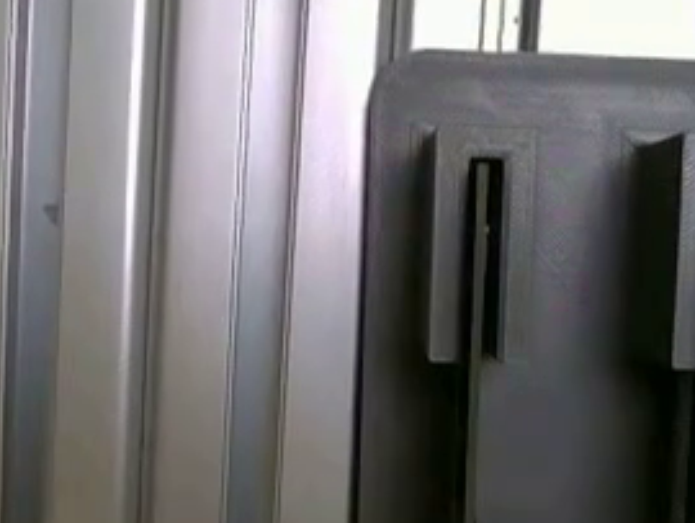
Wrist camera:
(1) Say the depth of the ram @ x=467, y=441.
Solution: 16.2 cm
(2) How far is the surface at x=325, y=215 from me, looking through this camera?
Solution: 17.7 cm
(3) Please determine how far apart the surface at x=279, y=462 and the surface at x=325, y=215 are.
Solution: 4.4 cm
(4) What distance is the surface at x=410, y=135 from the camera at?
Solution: 17.3 cm
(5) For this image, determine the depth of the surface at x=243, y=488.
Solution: 17.9 cm
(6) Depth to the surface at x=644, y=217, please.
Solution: 16.6 cm
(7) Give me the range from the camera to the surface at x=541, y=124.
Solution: 17.1 cm
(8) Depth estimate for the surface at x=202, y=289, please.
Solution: 17.8 cm
